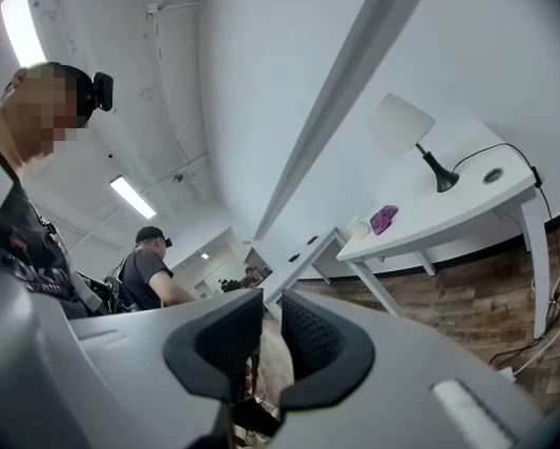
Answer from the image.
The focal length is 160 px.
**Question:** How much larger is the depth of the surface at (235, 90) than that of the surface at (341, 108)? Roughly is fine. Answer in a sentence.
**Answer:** The gap is 0.3 m.

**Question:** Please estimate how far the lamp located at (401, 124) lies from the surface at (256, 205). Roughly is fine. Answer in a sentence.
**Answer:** I'd say 2.1 m.

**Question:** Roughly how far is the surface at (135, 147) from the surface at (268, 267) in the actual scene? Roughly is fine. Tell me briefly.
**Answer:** Estimated: 3.8 m.

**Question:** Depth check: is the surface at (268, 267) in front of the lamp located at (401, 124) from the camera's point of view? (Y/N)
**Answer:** N

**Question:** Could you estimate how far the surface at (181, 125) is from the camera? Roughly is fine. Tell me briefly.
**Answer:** 1.8 m.

